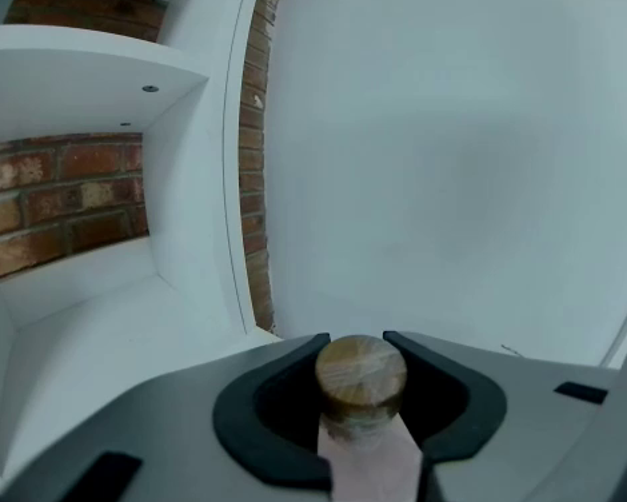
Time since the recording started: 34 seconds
What's the z-distance of the surface at (419,322) from the camera (cm)? Just the number.
Answer: 41.4
Please report the distance between the lens and the surface at (335,166). (in cm) Just the number.
Answer: 42.2
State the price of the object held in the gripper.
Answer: Can't tell from the photo
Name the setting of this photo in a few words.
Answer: Indoors, by white shelving and brick
Given the surface at (422,218) and the small bottle at (359,379), return the one farther from the camera.
Answer: surface at (422,218)
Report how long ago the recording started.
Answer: 34 seconds
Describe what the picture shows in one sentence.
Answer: A gripper with dark fingertips holds an object with a round, brownish top, in front of a pale wall, with white shelves and exposed brick on the left.
